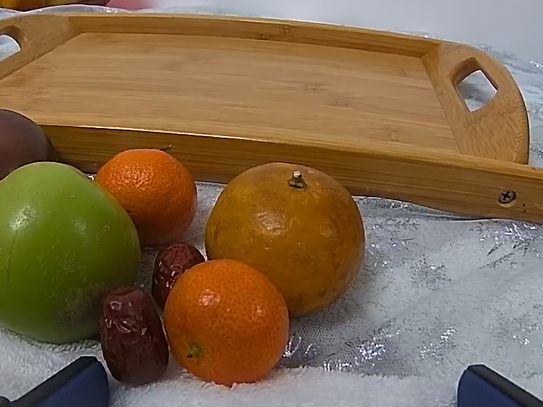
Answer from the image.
Q1. Suppose the right arm holds the dark purple fruit near <133, 339> and the left arm holds the green fruit near <48, 243>, each across its width. Which arm has its fingers farther apart, right arm or left arm?
A1. left arm

Q2. In a largest-first ranking, would it be wrong to place the green fruit near <48, 243> behind the dark purple fruit near <133, 339>?
A2. yes

Q3. Suppose the robot spins its wrist half a turn around the camera's viewing axis. Would the green fruit near <48, 243> then appear left or right of the large orange near <227, 326>?
A3. right

Q4. Would sliding the large orange near <227, 326> a little leftward in the image bring it nearer to the green fruit near <48, 243>?
A4. yes

Q5. Trimming the picture strip by strip from its top, does the green fruit near <48, 243> survive longer than the dark purple fruit near <133, 339>?
A5. no

Q6. If y increases upward from the bottom of the image, is the y of the dark purple fruit near <133, 339> minus the y of the green fruit near <48, 243> negative or positive?
A6. negative

